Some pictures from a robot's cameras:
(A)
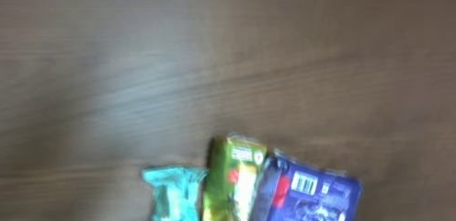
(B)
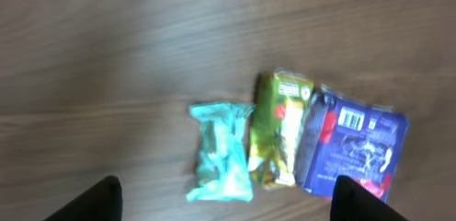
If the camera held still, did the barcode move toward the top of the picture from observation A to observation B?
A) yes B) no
A) yes
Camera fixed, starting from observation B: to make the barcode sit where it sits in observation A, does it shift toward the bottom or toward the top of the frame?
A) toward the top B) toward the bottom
B) toward the bottom
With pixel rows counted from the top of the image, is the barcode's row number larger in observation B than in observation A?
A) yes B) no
B) no
